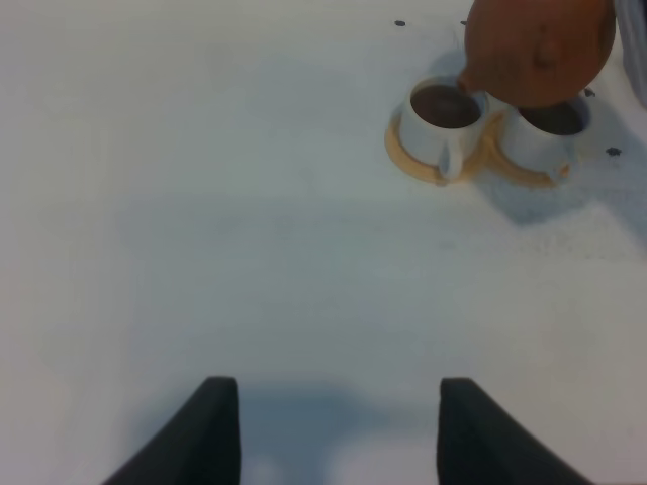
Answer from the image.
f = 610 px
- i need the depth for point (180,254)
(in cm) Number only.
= 36.6
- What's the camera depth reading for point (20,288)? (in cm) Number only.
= 34.3
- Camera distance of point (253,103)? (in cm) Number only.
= 44.5
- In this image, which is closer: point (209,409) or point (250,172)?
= point (209,409)
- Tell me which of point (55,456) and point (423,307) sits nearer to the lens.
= point (55,456)
